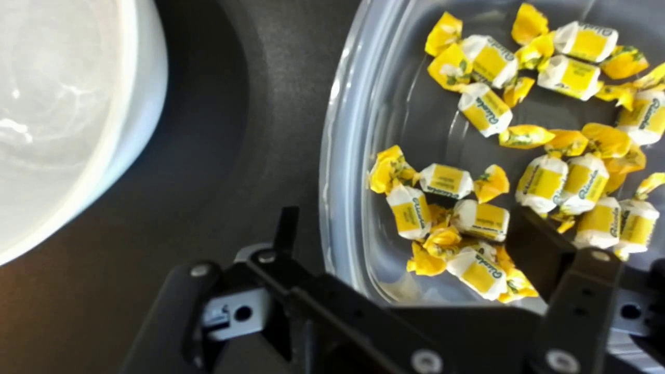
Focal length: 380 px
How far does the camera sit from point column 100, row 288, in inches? 7.9 inches, roughly.
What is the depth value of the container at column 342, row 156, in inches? Somewhere near 5.7 inches.
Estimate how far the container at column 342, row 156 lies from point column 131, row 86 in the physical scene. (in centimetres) They're about 7.3 centimetres apart.
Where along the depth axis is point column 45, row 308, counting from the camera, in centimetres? Approximately 20.4 centimetres.
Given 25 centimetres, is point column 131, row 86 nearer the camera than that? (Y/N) Y
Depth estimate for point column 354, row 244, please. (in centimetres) Roughly 15.6 centimetres from the viewpoint.
